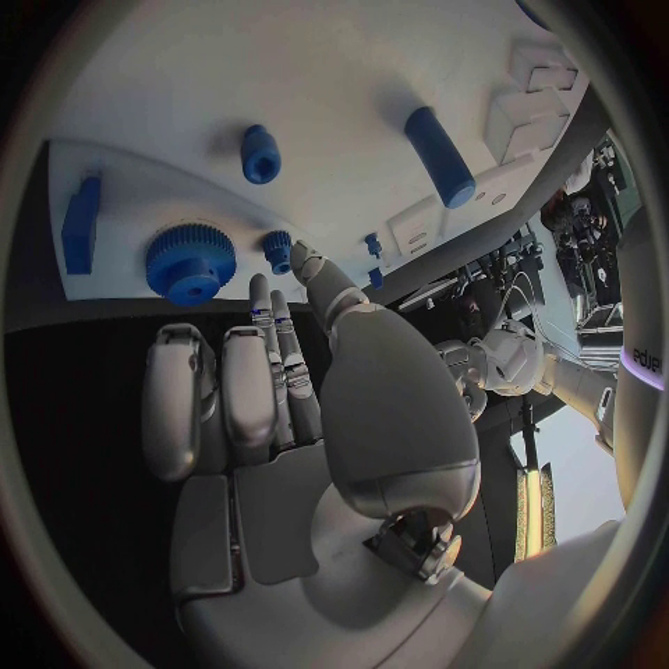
How much farther the small blue knob seen at 278,247 is than point 262,206 from the camera: 2 cm.
Taking depth into account, point 417,250 and the small blue knob seen at 278,247 are 21 cm apart.
Comparing point 356,201 and the blue gear seen at 187,259, the more distant object is point 356,201.
Measured from the camera, point 201,179 is 7 cm away.
